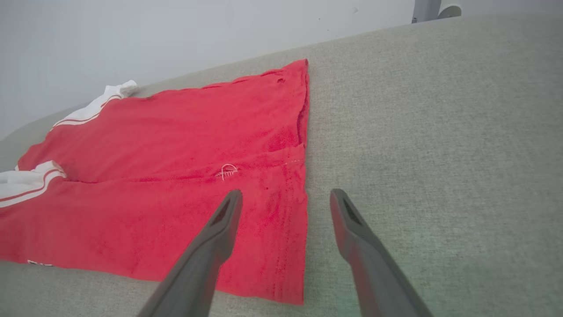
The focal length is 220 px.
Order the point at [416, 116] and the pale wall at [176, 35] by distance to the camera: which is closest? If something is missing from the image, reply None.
The point at [416, 116].
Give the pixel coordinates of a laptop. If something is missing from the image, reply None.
None
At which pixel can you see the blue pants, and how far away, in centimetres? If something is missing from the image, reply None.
None
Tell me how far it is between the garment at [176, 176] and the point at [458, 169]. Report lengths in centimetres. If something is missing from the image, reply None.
23.9cm.
